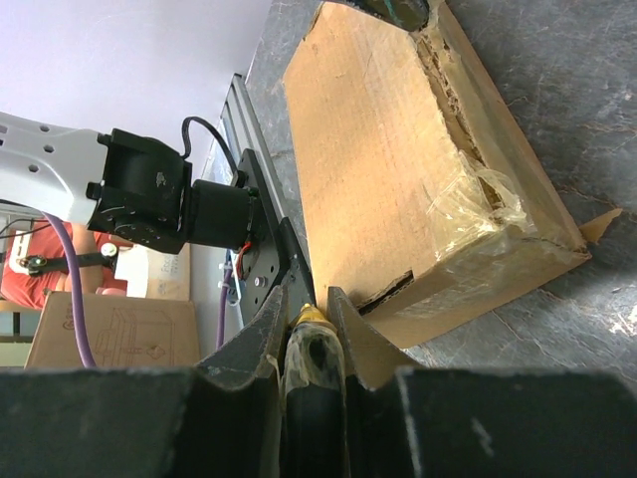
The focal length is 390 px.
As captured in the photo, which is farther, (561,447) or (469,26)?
(469,26)

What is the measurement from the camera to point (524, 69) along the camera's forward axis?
0.509 feet

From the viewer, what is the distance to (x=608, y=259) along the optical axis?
11.9 cm

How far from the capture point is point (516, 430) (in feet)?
0.102

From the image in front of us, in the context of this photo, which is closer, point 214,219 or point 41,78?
point 214,219

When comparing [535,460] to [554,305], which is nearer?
[535,460]

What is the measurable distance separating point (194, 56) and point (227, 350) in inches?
23.05

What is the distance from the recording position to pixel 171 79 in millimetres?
582

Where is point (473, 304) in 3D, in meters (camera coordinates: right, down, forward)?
(0.057, 0.023, 0.141)

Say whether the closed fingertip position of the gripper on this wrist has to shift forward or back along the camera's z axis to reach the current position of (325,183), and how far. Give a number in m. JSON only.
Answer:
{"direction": "forward", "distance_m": 0.034}

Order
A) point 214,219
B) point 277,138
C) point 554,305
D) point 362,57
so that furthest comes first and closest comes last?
point 277,138
point 214,219
point 362,57
point 554,305

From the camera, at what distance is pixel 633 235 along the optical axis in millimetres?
114

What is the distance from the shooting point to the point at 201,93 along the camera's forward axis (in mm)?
608

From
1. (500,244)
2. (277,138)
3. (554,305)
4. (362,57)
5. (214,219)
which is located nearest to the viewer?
(500,244)

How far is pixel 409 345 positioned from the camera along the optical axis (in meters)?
0.179

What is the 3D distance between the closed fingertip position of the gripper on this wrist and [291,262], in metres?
0.170

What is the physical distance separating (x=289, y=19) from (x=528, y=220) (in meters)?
0.407

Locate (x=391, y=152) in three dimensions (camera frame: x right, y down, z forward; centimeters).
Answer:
(2.7, -3.2, 14.2)

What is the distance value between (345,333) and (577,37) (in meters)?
0.134

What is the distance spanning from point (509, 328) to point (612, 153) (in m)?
0.068

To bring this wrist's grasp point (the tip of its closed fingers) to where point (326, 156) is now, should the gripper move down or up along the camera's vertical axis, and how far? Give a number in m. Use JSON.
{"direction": "up", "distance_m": 0.061}

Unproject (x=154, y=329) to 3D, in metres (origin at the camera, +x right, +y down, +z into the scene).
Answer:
(-0.209, 0.115, 0.499)

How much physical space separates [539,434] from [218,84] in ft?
2.144

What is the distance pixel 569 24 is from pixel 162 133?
0.610 metres

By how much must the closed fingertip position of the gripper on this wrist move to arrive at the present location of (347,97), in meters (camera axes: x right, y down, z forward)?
(0.016, -0.087, 0.030)

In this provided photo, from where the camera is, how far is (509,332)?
144 millimetres

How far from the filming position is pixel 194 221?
1.139 feet
